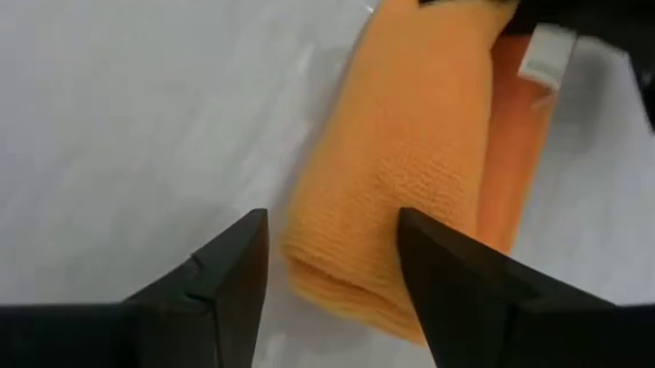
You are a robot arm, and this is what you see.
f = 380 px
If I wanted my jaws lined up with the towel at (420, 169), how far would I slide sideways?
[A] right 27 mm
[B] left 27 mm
[A]

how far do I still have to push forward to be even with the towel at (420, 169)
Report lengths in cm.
1.3 cm

